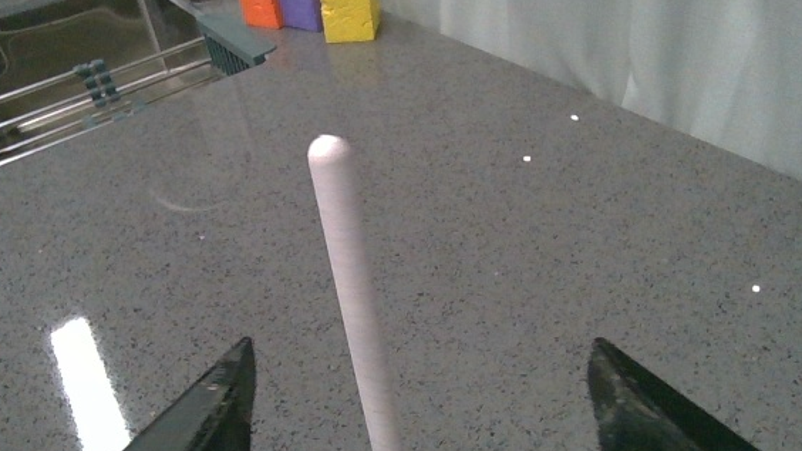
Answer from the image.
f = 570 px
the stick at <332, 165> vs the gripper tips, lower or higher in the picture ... Higher
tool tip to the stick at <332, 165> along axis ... 0.009 m
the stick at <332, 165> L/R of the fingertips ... Left
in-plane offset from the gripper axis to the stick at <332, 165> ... 0.013 m left; 0.032 m up
